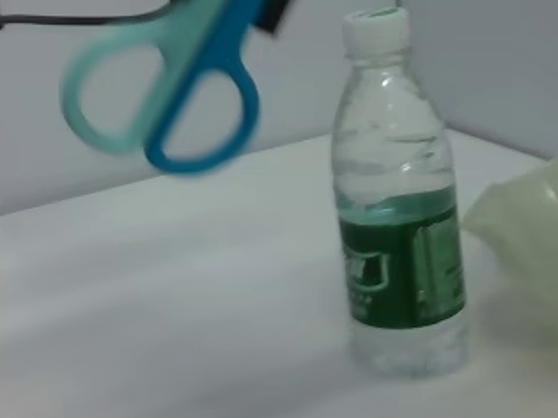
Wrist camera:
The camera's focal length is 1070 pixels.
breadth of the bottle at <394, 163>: 5.6 cm
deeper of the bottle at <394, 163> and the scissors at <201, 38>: the bottle
